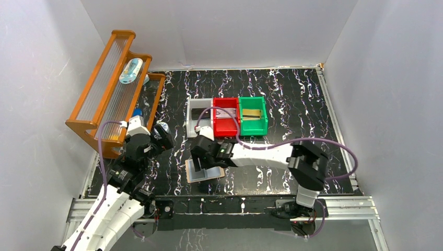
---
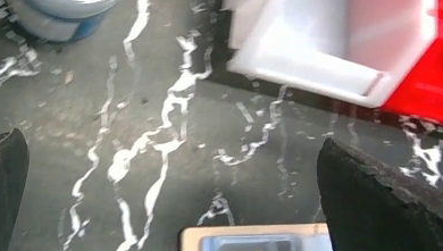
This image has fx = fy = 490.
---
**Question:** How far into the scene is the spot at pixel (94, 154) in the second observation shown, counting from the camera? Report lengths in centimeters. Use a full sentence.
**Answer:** From the lens, the spot at pixel (94, 154) in the second observation shown is about 30.1 centimeters away.

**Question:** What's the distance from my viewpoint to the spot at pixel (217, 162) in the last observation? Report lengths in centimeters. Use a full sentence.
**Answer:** The spot at pixel (217, 162) in the last observation has a depth from the camera of 33.7 centimeters.

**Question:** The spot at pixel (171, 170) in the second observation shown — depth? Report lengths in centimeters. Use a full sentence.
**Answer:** The range from the camera to the spot at pixel (171, 170) in the second observation shown is 32.2 centimeters.

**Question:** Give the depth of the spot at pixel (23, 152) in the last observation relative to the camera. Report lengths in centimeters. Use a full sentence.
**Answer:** The spot at pixel (23, 152) in the last observation appears at a camera distance of 14.5 centimeters.

